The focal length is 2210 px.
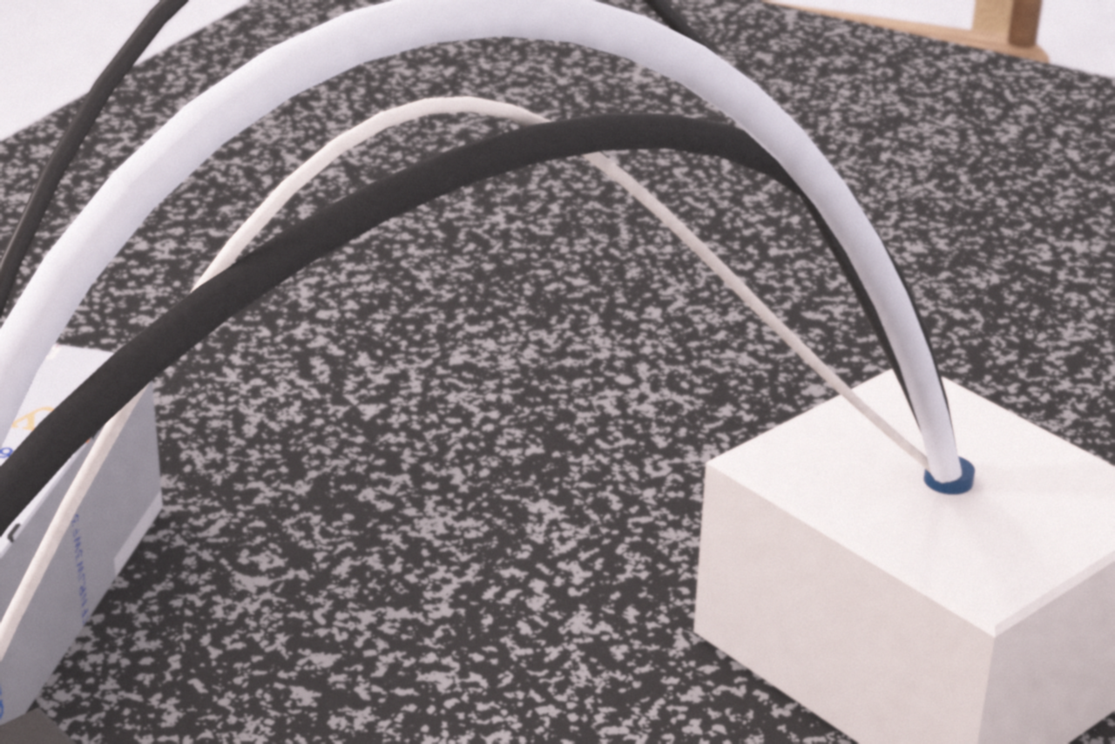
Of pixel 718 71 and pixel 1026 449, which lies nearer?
pixel 718 71

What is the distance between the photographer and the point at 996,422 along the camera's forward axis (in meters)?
0.734

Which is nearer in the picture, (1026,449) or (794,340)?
(794,340)

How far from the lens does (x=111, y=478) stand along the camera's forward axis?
75.0cm

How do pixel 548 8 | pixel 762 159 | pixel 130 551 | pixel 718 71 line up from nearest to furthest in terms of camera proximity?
pixel 548 8
pixel 718 71
pixel 762 159
pixel 130 551

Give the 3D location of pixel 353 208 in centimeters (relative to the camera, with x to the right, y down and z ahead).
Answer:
(-4.2, -3.4, 45.5)

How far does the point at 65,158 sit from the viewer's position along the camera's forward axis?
413mm

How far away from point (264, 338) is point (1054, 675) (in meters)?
0.374

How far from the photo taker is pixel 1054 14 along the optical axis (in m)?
3.383

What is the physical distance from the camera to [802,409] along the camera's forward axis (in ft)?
2.867

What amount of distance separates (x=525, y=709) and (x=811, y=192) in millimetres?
244

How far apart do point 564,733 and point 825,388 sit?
237mm

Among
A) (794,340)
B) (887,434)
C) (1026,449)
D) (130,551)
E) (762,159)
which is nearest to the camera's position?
(762,159)

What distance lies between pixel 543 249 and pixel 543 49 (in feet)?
0.733

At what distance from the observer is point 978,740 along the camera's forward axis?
65.9cm

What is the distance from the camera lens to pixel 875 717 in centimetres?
69.1

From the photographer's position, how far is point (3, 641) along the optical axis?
0.447 metres

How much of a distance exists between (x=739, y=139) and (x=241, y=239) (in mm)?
165

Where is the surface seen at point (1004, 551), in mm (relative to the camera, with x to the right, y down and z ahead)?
(136, 55, 671)

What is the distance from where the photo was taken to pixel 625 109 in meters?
1.110

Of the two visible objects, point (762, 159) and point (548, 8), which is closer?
point (548, 8)

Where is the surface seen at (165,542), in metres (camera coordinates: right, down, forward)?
(-0.139, 0.061, 0.787)

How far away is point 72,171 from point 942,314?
1.338 feet
